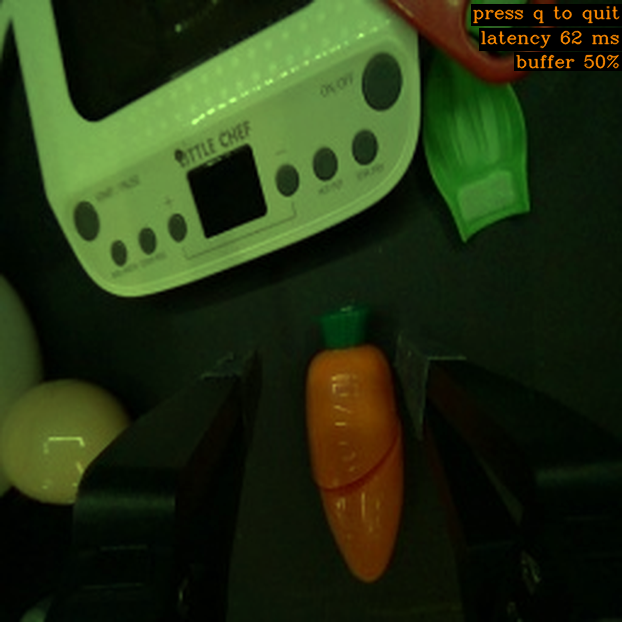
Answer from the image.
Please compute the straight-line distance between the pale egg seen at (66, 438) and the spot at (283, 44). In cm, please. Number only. 14.8
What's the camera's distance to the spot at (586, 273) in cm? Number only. 14.5
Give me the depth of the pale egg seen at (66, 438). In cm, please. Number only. 16.2
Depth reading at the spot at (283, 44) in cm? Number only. 12.7
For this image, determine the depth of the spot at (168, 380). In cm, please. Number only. 18.7
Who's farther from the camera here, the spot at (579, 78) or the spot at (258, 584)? spot at (258, 584)
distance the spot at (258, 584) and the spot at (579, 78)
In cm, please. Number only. 21.1
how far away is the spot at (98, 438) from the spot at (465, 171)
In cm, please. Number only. 17.2
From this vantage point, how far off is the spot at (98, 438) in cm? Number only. 16.4
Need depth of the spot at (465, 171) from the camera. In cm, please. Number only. 14.4
